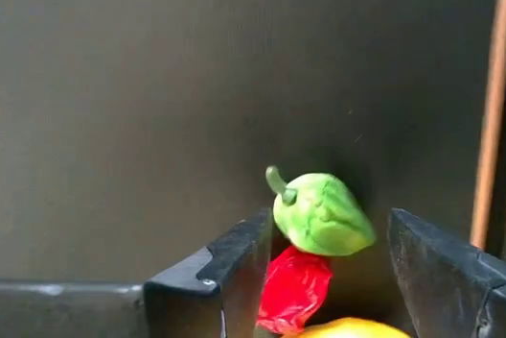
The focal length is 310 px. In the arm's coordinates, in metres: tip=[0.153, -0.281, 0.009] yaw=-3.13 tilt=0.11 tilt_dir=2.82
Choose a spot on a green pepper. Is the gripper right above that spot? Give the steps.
Green pepper: pixel (322, 221)
Spot straight below the gripper: (320, 222)
Error right in the picture ≈ 0.000 m
Error up in the picture ≈ 0.001 m
Picture right, in the arm's axes = (cos(yaw), sin(yaw)) = (cos(-3.13), sin(-3.13)) = (-1.000, -0.012)
Picture up, in the arm's axes = (-sin(yaw), cos(yaw)) = (0.012, -1.000)
Move = error right × picture right + error up × picture up = 0.000 × (-1.000, -0.012) + 0.001 × (0.012, -1.000) = (0.000, -0.001) m
Target = tip + move = (0.153, -0.281) + (0.000, -0.001) = (0.153, -0.282) m
Distance to move = √(0.000² + (-0.001)²) = 0.001 m
Lined up (within 0.02 m)? 0.001 < 0.02, so yes
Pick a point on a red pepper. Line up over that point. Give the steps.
Red pepper: pixel (299, 276)
Spot straight below the gripper: (320, 222)
Error right in the picture ≈ -0.007 m
Error up in the picture ≈ -0.026 m
Picture right, in the arm's axes = (cos(yaw), sin(yaw)) = (cos(-3.13), sin(-3.13)) = (-1.000, -0.012)
Picture up, in the arm's axes = (-sin(yaw), cos(yaw)) = (0.012, -1.000)
Move = error right × picture right + error up × picture up = -0.007 × (-1.000, -0.012) + (-0.026) × (0.012, -1.000) = (0.007, 0.026) m
Target = tip + move = (0.153, -0.281) + (0.007, 0.026) = (0.160, -0.255) m
Distance to move = √(0.007² + 0.026²) = 0.027 m
Already lined up (within 0.02 m)? 0.027 ≥ 0.02, so no
